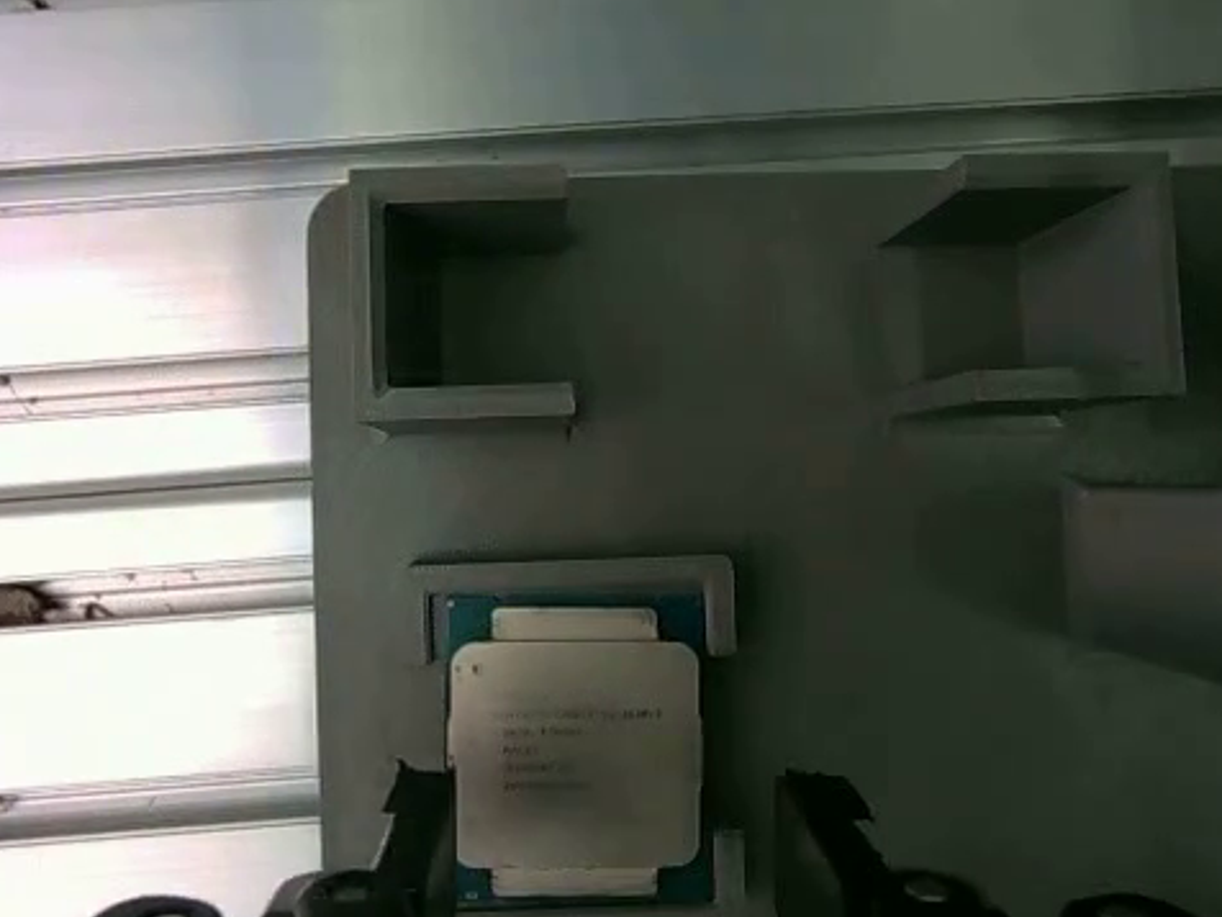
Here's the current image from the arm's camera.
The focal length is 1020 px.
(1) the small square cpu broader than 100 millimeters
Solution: No.
